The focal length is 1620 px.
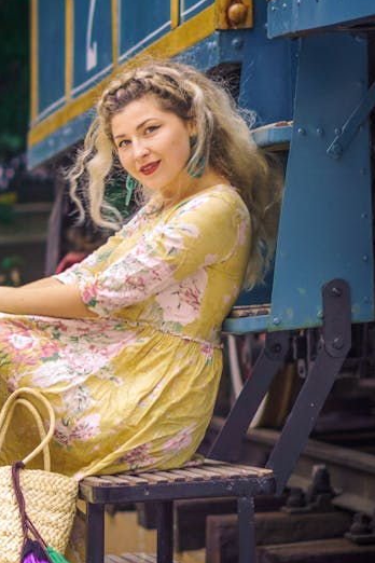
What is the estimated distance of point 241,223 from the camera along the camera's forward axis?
140 inches

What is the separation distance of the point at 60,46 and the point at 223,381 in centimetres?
170

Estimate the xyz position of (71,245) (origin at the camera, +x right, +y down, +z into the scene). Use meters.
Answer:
(-0.55, -0.17, 7.73)

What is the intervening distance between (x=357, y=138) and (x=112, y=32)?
2014 mm

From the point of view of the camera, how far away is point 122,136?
11.9ft

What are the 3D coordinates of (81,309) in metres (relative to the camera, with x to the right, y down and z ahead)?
(-0.23, 0.06, 3.53)

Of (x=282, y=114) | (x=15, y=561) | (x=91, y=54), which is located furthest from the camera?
(x=91, y=54)

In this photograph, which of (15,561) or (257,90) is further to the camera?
(257,90)

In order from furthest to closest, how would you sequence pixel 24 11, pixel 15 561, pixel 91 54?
pixel 24 11, pixel 91 54, pixel 15 561

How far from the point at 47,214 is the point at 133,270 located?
10.2 meters

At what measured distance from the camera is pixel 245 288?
3661mm

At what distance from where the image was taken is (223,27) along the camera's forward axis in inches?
150

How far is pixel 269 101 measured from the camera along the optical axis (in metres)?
3.84

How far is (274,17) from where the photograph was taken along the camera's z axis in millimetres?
3547

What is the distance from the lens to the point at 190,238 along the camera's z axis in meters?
3.44

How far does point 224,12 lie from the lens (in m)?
3.81

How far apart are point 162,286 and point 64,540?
23.1 inches

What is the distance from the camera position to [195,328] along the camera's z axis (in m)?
3.53

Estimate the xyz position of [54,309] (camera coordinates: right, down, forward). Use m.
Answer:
(-0.29, 0.06, 3.51)

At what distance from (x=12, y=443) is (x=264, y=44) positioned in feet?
3.70

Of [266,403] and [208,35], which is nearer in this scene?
[208,35]

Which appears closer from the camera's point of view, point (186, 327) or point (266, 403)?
point (186, 327)

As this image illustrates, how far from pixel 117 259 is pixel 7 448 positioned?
48 centimetres
